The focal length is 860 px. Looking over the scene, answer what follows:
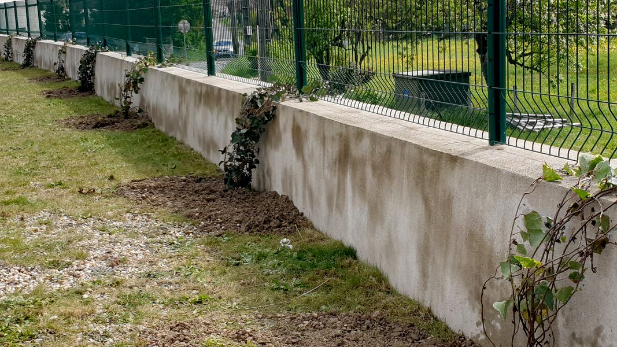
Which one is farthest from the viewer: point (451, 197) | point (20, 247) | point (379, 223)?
point (20, 247)

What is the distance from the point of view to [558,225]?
3271mm

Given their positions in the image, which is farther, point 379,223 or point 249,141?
point 249,141

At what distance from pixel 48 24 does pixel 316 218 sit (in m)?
20.6

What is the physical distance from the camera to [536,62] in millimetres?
3857

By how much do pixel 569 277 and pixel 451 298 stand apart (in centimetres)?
124

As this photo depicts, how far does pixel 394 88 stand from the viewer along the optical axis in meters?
5.50

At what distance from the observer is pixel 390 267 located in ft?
16.7

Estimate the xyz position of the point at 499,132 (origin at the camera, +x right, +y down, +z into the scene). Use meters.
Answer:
(0.97, -0.21, 4.32)

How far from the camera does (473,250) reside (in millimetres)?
4078

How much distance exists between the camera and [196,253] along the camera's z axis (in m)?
6.13

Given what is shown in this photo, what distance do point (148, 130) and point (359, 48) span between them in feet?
21.4

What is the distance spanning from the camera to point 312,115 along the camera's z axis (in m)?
6.38

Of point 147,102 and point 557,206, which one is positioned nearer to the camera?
point 557,206

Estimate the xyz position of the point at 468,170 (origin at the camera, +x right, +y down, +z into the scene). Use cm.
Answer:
(77, -1, 411)

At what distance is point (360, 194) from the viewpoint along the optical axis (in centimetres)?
551

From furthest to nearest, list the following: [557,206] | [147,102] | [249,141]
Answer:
[147,102], [249,141], [557,206]

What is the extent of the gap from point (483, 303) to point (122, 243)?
3279 millimetres

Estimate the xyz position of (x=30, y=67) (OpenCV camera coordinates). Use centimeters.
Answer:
(-813, -311, 2587)

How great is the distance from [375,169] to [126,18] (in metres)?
10.4

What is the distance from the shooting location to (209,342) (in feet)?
14.6

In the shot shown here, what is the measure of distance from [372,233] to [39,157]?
6.15 metres

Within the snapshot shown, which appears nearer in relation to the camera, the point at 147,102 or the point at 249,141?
the point at 249,141
